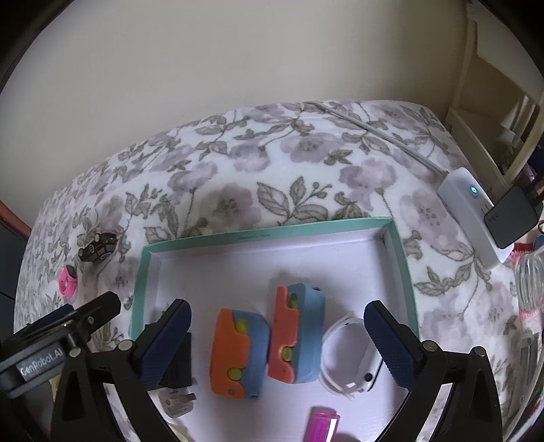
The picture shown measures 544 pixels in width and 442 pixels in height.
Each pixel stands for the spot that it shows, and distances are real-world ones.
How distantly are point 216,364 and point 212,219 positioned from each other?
143 millimetres

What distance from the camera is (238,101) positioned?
1.008ft

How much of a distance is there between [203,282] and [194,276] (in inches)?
0.46

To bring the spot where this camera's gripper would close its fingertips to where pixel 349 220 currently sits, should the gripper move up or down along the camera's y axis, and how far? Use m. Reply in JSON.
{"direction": "up", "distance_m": 0.051}

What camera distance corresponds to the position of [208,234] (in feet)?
0.675

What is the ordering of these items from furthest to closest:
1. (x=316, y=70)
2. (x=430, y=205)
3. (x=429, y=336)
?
(x=316, y=70), (x=430, y=205), (x=429, y=336)

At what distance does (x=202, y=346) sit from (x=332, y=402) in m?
0.118

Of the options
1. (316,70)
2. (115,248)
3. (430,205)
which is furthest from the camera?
(316,70)

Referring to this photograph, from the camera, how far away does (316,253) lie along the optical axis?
178mm

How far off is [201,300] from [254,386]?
89 millimetres

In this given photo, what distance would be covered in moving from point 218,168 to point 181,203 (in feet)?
0.207

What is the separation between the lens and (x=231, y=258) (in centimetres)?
18.8

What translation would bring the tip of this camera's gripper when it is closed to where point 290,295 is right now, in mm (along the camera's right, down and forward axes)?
(9, 3, 13)

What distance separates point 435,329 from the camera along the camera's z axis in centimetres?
13.1

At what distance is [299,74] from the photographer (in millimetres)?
267

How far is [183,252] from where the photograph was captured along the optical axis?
0.189 m

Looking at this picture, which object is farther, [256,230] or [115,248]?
[115,248]

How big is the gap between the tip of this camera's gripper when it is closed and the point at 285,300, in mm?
18

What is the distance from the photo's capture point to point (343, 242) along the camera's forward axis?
0.583 ft

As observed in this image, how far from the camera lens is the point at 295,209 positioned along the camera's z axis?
20.4 centimetres

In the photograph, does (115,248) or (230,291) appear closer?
(230,291)

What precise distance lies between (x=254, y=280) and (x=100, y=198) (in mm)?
353

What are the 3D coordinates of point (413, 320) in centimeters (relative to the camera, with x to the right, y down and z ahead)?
(9.9, 5.8, 11.8)

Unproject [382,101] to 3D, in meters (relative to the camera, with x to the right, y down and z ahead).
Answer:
(0.188, -0.243, 0.275)

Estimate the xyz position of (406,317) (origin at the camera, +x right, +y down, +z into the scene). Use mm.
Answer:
(99, 59, 129)

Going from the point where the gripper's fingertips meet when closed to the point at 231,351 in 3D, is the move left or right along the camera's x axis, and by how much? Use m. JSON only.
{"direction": "left", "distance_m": 0.033}

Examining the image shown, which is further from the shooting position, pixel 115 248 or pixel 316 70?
pixel 316 70
